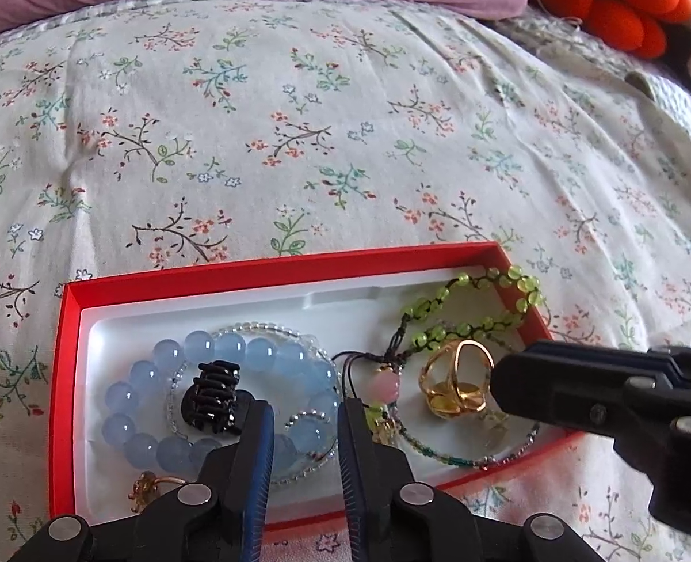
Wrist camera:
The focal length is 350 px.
### what's the gap in depth from the spot at (358, 435) to the spot at (655, 282)
I need it in cm.
16.2 centimetres

### At what distance from the camera does the spot at (60, 35) appear, in cm?
27.7 centimetres

### Which is nearer in depth, the spot at (310, 284) or the spot at (466, 28)?
the spot at (310, 284)

### The spot at (350, 438) or the spot at (30, 173), farther from camera?
the spot at (30, 173)

### If you stretched a string from the spot at (466, 28) straight to the spot at (60, 35), how long would it be, in cm?
43.5 centimetres

